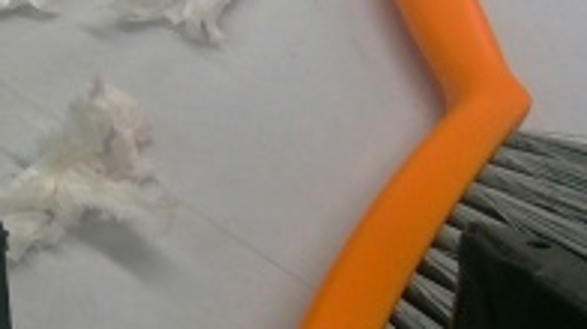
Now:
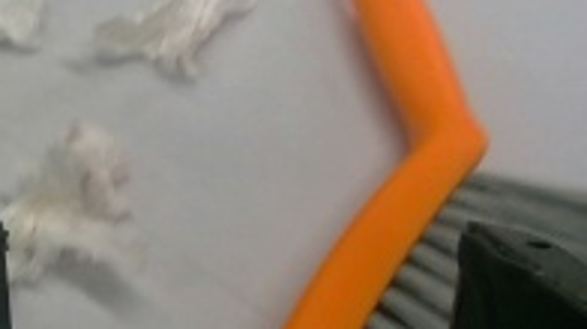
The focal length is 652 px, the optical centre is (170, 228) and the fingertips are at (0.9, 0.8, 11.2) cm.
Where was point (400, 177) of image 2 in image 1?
[436, 140]
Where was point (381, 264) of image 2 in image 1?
[418, 229]
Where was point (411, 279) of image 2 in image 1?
[452, 242]
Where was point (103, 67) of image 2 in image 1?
[125, 32]
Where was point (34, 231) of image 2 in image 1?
[55, 192]
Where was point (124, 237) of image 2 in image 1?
[149, 199]
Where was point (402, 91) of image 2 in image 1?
[437, 53]
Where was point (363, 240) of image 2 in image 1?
[398, 205]
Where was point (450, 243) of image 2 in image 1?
[492, 206]
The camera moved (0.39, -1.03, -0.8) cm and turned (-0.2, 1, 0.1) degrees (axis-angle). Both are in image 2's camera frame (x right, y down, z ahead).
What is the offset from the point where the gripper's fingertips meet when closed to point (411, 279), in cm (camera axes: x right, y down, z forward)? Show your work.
Same point in image 1: (452, 242)
Lens distortion: small
Corrected for the turn = (452, 242) rotated by (0.2, -1, -0.1) degrees = (439, 239)
Disparity in y = 239 - 279 = -40 px
Pixels from centre = 239 - 228 = 11 px
Depth = (focal length · move down - pixels from centre · move ahead) / disparity = (652 · (-1.03) - 11 · (-0.8)) / (-40) = (-671.56 - (-8.8)) / (-40) = -662.76 / (-40) = 16.6 cm
Right of the camera = (x - centre x) · depth / focal length = (411 - 170) · 16.6 / 652 = 6.1 cm
Down from the camera = (y - centre y) · depth / focal length = (279 - 228) · 16.6 / 652 = 1.3 cm
From the fingertips = (right, down, depth) - fingertips = (6.1, 1.3, 16.6) - (0.9, 0.8, 11.2) = (5.2, 0.5, 5.4) cm
Would closing now pinch that exact spot? no
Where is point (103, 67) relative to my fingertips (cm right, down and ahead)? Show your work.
Same point in image 1: (125, 32)
Lens distortion: small
Corrected for the turn = (125, 32) rotated by (0.2, -1, -0.1) degrees = (113, 29)
Disparity in y = 29 - 67 = -38 px
Pixels from centre = 29 - 228 = -199 px
Depth = (focal length · move down - pixels from centre · move ahead) / disparity = (652 · (-1.03) - (-199) · (-0.8)) / (-38) = (-671.56 - 159.2) / (-38) = -830.76 / (-38) = 21.9 cm
Right of the camera = (x - centre x) · depth / focal length = (103 - 170) · 21.9 / 652 = -2.3 cm
Down from the camera = (y - centre y) · depth / focal length = (67 - 228) · 21.9 / 652 = -5.4 cm
From the fingertips = (right, down, depth) - fingertips = (-2.3, -5.4, 21.9) - (0.9, 0.8, 11.2) = (-3.2, -6.2, 10.7) cm
Would closing now pinch that exact spot? no
